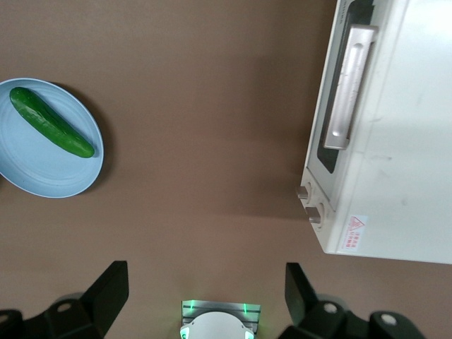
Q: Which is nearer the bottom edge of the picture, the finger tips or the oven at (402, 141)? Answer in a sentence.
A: The finger tips are closer to the bottom edge than the oven at (402, 141).
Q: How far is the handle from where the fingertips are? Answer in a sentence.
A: The handle lies roughly 245 mm from the fingertips.
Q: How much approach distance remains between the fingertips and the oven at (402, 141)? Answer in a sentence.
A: The fingertips would come level with the oven after a forward move of 156 mm.
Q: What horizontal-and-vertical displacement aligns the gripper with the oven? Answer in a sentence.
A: In the wrist camera view, aligning the jaws with the oven takes a move of 202 mm to the right and 66 mm up.
